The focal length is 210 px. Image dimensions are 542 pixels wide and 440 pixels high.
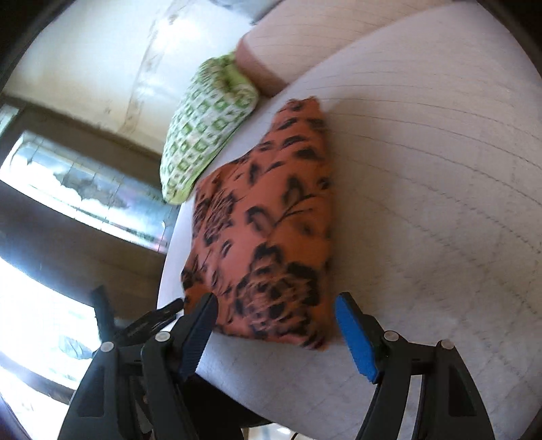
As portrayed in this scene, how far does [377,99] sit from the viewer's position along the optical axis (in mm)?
184

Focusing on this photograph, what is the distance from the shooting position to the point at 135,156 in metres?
1.069

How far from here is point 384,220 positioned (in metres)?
0.136

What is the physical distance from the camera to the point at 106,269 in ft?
2.867

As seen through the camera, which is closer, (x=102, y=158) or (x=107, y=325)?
(x=107, y=325)

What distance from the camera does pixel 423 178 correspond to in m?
0.118

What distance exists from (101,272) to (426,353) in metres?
1.284

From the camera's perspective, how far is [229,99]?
0.491 metres

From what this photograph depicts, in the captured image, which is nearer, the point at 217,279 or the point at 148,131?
the point at 217,279

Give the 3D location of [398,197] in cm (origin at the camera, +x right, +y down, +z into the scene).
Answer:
(9.4, -3.0, 13.2)

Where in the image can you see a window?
(85,190)

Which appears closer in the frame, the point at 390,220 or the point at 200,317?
the point at 200,317

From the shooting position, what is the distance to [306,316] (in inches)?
5.26

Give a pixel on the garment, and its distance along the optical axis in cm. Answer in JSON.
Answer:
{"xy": [271, 237], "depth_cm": 15.3}

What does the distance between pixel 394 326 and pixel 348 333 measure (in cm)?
4.4

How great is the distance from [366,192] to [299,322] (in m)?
0.116

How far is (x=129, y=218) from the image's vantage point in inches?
40.44

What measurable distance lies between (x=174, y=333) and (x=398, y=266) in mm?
131

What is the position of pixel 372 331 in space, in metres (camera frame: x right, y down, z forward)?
(0.041, 0.038, 0.072)
